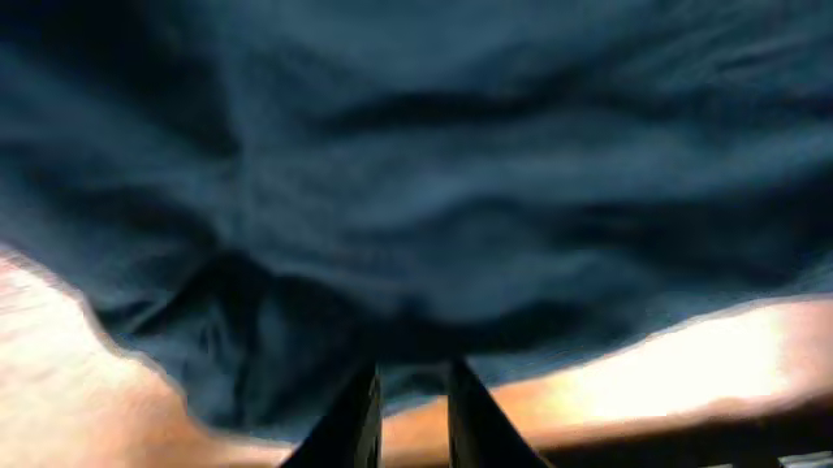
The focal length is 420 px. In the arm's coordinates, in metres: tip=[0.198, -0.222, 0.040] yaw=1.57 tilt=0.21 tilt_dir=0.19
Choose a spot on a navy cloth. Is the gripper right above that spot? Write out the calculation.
Navy cloth: at (430, 182)
Spot straight below the gripper: (410, 243)
Error right in the picture ≈ 0.006 m
Error up in the picture ≈ 0.023 m
Picture right, in the arm's axes = (cos(yaw), sin(yaw)) = (cos(1.57), sin(1.57)) = (0.001, 1.000)
Picture up, in the arm's axes = (-sin(yaw), cos(yaw)) = (-1.000, 0.001)
Move = error right * picture right + error up * picture up = 0.006 * (0.001, 1.000) + 0.023 * (-1.000, 0.001) = (-0.023, 0.006) m
New position = tip + move = (0.198, -0.222) + (-0.023, 0.006) = (0.175, -0.216) m
Length of the move = sqrt((-0.023)^2 + 0.006^2) = 0.024 m
Lined up (within 0.02 m)? 0.024 >= 0.02, so no
